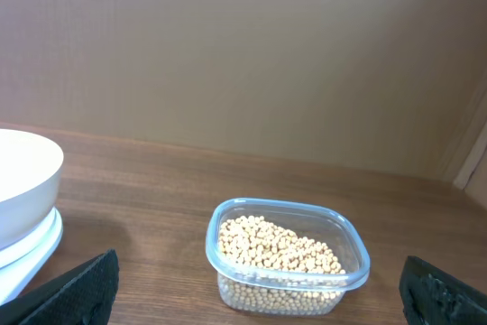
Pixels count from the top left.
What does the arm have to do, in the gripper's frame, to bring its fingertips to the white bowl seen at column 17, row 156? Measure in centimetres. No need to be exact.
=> 27 left; 6 down; 22 forward
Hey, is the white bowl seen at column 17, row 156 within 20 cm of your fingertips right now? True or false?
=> False
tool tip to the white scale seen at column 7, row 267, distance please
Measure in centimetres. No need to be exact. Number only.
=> 29
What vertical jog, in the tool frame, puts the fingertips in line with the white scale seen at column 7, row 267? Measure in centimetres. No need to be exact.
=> 12 down
